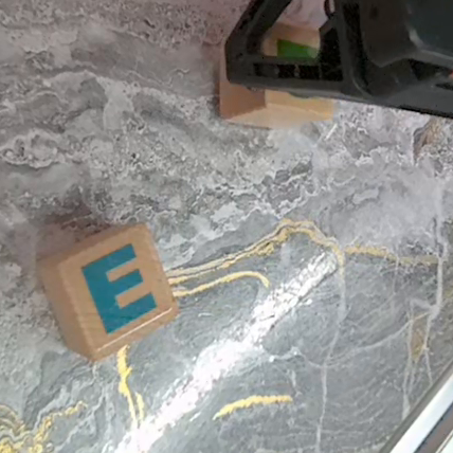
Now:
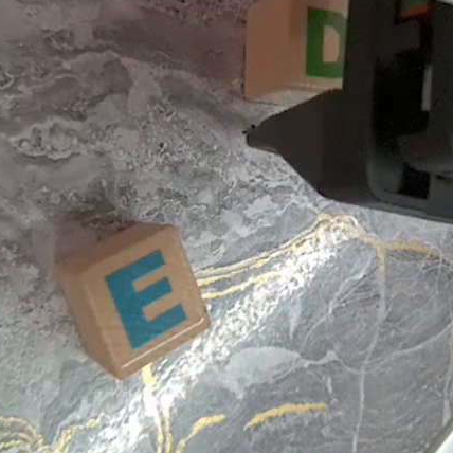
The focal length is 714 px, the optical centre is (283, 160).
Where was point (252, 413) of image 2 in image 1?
[221, 404]
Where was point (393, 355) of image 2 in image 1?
[353, 351]
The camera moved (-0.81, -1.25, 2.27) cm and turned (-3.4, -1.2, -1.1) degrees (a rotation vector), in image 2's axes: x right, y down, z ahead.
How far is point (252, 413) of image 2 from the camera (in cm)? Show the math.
In image 1: (221, 404)
Lens distortion: small, but non-square pixels can throw off triangulation
Depth: about 23.5 cm
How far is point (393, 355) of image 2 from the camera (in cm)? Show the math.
In image 1: (353, 351)
Lens distortion: small, but non-square pixels can throw off triangulation
Depth: about 26.4 cm
